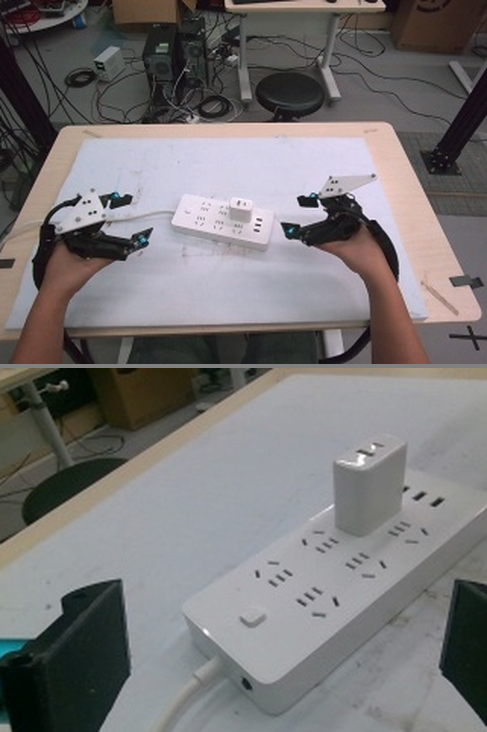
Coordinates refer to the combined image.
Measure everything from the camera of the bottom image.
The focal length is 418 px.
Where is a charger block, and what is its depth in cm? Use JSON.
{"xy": [368, 484], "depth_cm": 25.3}
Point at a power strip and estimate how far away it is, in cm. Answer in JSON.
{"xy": [341, 594], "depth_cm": 24.2}
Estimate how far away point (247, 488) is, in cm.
41.0
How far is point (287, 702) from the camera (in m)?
0.222
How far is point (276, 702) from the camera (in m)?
0.217
